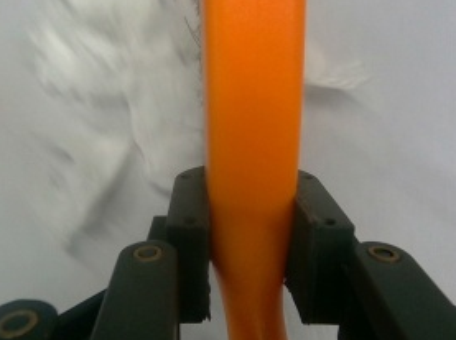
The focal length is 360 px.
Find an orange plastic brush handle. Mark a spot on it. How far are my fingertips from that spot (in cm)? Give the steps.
Where the fingertips would meet: pixel (240, 197), depth ≈ 11.2 cm
Orange plastic brush handle: pixel (252, 9), depth ≈ 7.5 cm
Ahead = object depth − fingertip depth = 7.5 − 11.2 = -3.7 cm
Right of the fingertips ≈ 0.0 cm
Down from the fingertips ≈ -4.2 cm
Distance = √(ahead² + right² + down²) = √((-3.7)² + 0.0² + (-4.2)²) = 5.6 cm
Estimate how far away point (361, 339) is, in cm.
6.9
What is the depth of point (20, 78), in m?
0.182
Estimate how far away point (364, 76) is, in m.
0.161
